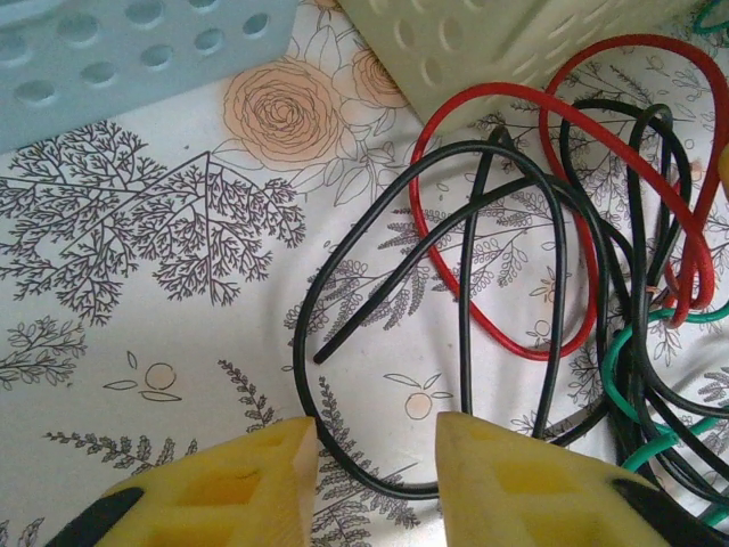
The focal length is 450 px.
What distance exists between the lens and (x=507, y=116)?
0.559ft

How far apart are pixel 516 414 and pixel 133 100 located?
0.491ft

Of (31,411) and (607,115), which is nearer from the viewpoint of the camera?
(31,411)

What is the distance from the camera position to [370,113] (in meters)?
0.155

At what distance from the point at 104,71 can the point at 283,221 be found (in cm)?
5.9

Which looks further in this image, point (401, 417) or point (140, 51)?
point (401, 417)

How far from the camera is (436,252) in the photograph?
146 mm

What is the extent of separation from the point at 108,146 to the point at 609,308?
174 mm

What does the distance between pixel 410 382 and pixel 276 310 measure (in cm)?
4.6

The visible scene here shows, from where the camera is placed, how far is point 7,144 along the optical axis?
116 millimetres

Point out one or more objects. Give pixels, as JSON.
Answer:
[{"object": "red cable", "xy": [418, 195]}]

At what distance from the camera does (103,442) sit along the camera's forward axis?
4.34 inches

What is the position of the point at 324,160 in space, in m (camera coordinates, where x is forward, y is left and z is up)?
(0.145, 0.015, 0.037)

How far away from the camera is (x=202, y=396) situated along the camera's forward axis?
119 mm

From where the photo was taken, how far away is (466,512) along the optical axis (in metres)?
0.067

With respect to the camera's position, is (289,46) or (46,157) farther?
(289,46)

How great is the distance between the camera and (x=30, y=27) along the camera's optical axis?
8.7 cm

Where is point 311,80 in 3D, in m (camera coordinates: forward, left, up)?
(0.152, 0.020, 0.067)
